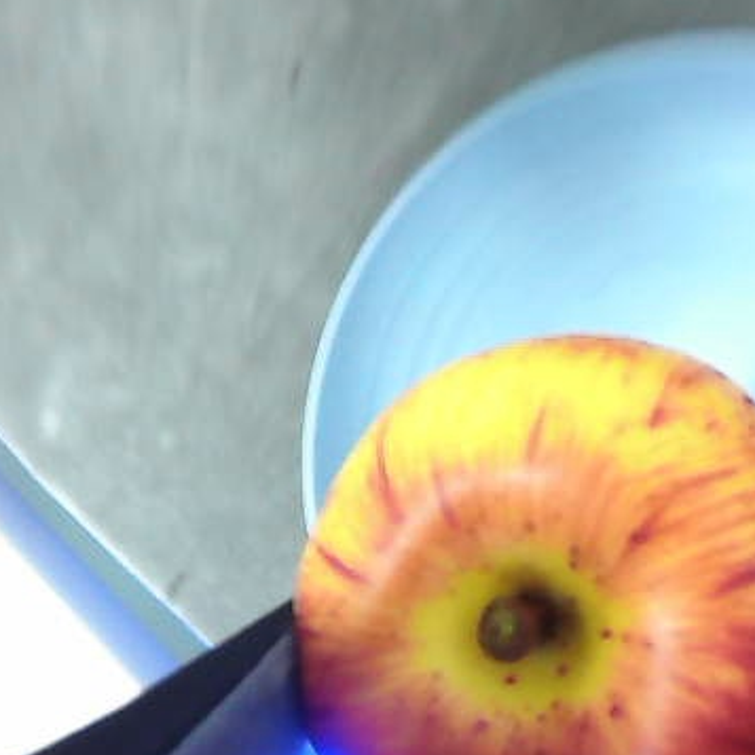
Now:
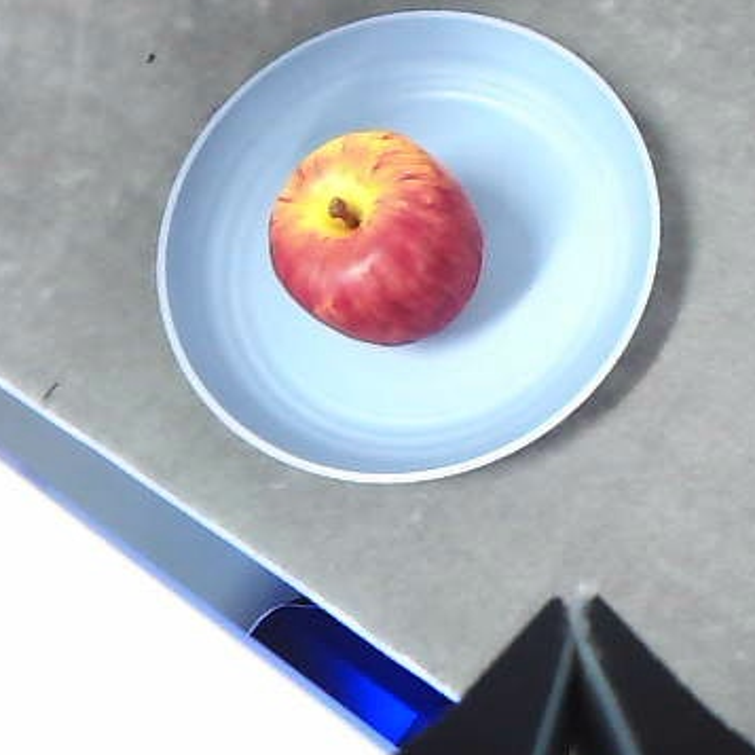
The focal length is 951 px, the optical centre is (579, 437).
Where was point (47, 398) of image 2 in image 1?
[174, 593]
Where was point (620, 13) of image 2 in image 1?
out of view
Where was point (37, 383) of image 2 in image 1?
[160, 570]
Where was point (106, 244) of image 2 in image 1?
[241, 373]
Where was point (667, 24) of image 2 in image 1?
out of view
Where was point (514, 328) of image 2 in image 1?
out of view
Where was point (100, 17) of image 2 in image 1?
[223, 4]
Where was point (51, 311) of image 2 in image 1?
[175, 467]
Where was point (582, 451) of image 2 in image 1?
out of view
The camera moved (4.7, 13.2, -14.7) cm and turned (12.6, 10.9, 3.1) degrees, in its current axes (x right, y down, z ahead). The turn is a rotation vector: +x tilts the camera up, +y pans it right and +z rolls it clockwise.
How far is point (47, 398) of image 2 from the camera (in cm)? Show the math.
Same point in image 1: (174, 593)
Lens distortion: small
Without the rotation = (174, 593) rotated by (-12.6, -10.9, -3.1) degrees = (-85, 884)
Shift in y = 884 - 398 = 486 px
Pixels from centre = 884 - 437 = 447 px
Depth = (focal length · move down - pixels from centre · move ahead) / shift = (951 · 13.2 - 447 · (-14.7)) / 486 = (12553.2 - (-6570.9)) / 486 = 19124.1 / 486 = 39.3 cm
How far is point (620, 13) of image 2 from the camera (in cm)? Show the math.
Same point in image 1: out of view, so can't triangulate
Estimated depth ≈ 41.3 cm
